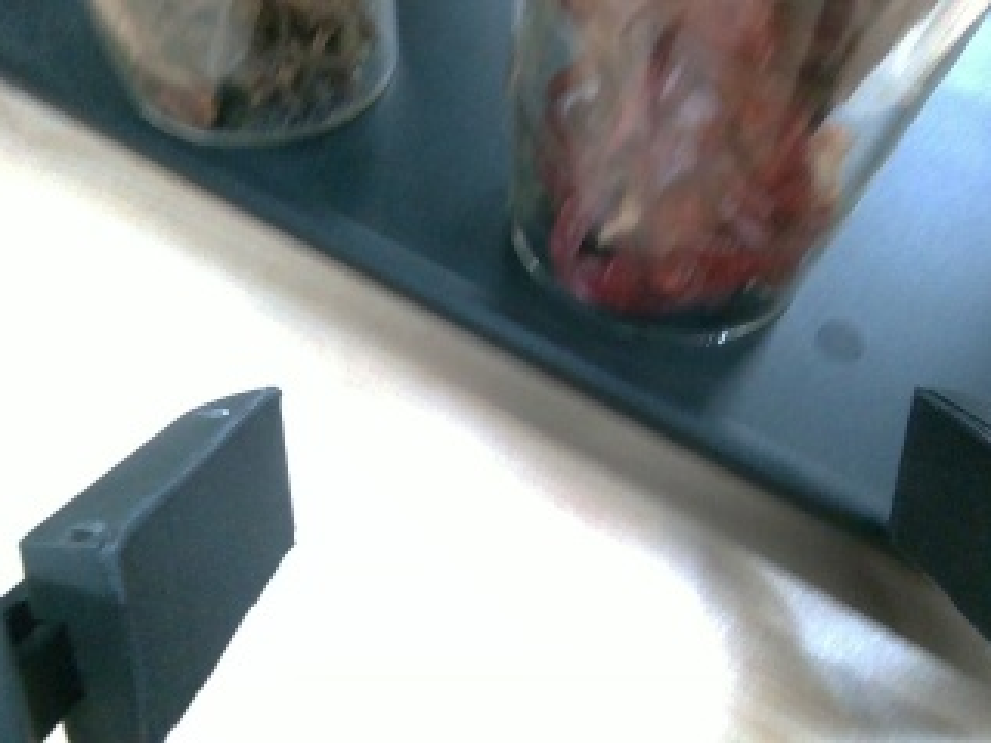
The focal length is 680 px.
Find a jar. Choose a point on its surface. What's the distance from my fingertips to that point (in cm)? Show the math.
Where the fingertips would meet: pixel (587, 410), depth: about 11.2 cm
Jar: pixel (246, 69), depth: about 13.8 cm
Forward = object depth - fingertip depth = 13.8 - 11.2 = 2.6 cm
Right of the fingertips: about -6.8 cm
Down from the fingertips: about -6.9 cm
Total distance = sqrt(forward^2 + right^2 + down^2) = sqrt(2.6^2 + (-6.8)^2 + (-6.9)^2) = 10.0 cm
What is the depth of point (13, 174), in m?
0.154
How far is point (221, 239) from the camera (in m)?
0.149
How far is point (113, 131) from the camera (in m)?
0.151
